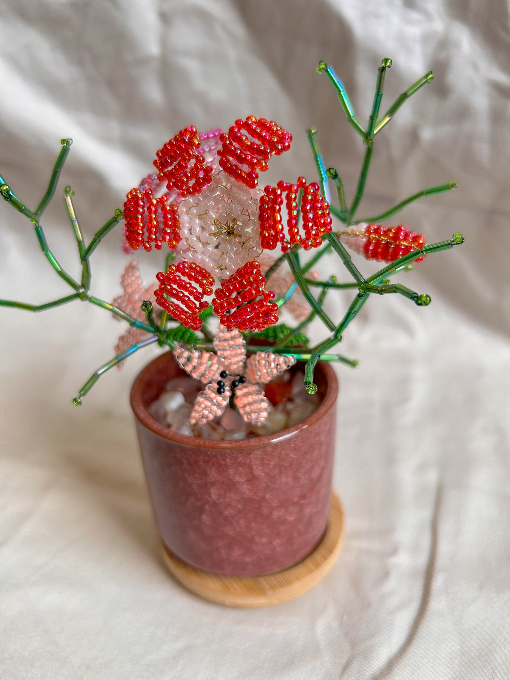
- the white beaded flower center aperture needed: 1.3 inches
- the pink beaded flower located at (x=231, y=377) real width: 1.5 inches
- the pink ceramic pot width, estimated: 2.7 inches
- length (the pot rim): 2.7 inches
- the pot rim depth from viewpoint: 12.7 inches
